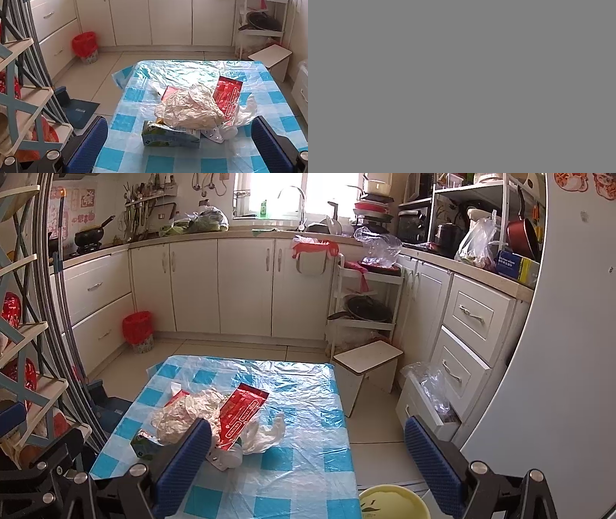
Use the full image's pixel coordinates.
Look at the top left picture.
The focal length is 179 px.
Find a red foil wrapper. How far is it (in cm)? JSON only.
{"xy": [229, 96], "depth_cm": 42.3}
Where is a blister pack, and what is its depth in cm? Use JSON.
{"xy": [214, 136], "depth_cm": 39.6}
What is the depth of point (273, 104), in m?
0.469
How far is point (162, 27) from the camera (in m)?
1.552
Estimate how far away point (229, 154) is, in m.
0.347
